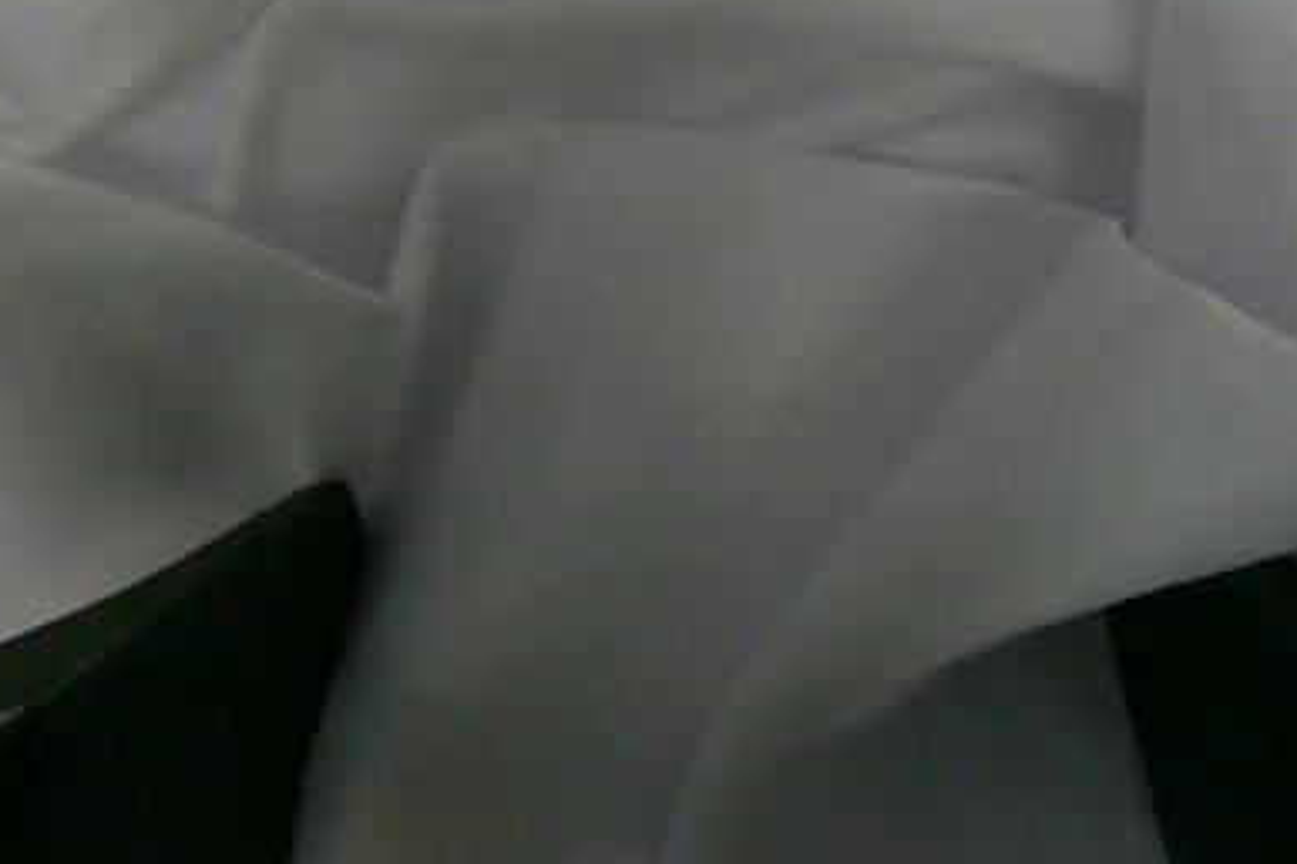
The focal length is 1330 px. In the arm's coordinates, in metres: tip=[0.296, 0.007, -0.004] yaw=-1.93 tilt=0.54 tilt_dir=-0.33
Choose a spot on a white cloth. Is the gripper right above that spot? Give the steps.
White cloth: pixel (1009, 68)
Going straight down, the gripper lands at: (721, 518)
Offset right in the picture ≈ 0.029 m
Offset up in the picture ≈ 0.051 m
Picture right, in the arm's axes = (cos(yaw), sin(yaw)) = (cos(-1.93), sin(-1.93)) = (-0.352, -0.936)
Picture up, in the arm's axes = (-sin(yaw), cos(yaw)) = (0.936, -0.352)
Move = offset right * picture right + offset up * picture up = 0.029 * (-0.352, -0.936) + 0.051 * (0.936, -0.352) = (0.038, -0.045) m
New position = tip + move = (0.296, 0.007) + (0.038, -0.045) = (0.334, -0.038) m
Distance to move = sqrt(0.038^2 + (-0.045)^2) = 0.059 m
Lined up (within 0.02 m)? 0.059 >= 0.02, so no
